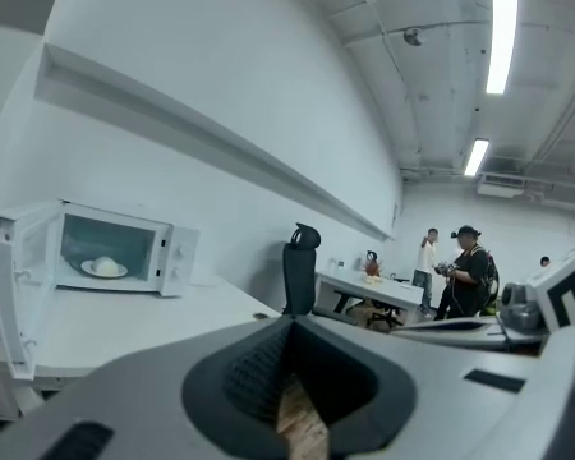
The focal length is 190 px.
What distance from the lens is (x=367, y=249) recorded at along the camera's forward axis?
117.22 inches

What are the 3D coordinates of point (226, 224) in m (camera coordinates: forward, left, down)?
(1.048, 0.337, -0.031)

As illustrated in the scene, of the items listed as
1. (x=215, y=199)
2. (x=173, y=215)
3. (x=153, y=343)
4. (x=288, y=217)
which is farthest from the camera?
(x=288, y=217)

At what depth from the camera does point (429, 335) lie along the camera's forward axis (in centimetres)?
11.1

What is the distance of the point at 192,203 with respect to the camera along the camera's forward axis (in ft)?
2.89

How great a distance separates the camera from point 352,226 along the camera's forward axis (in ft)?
7.68

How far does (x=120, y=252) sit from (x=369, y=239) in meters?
3.11

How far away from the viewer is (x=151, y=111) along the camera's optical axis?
2.126ft

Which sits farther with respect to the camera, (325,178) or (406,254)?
(406,254)

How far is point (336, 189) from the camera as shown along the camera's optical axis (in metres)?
1.62

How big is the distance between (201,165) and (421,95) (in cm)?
279.6

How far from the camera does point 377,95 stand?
6.539 feet

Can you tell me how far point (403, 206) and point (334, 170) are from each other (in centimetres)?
339.5

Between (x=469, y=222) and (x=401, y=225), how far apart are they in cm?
154.6

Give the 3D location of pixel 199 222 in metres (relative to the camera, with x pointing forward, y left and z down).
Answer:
(0.930, 0.442, -0.033)

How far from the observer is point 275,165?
1.17 m

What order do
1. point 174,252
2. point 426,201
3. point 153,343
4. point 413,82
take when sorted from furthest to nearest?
point 426,201 → point 413,82 → point 174,252 → point 153,343

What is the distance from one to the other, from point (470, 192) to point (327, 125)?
4.18 meters

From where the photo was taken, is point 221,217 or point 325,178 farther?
point 325,178

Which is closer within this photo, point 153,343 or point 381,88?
point 153,343

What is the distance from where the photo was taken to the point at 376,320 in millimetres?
2456

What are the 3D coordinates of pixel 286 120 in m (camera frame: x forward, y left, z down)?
(1.046, 0.008, -0.650)

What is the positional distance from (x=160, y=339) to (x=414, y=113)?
3456mm
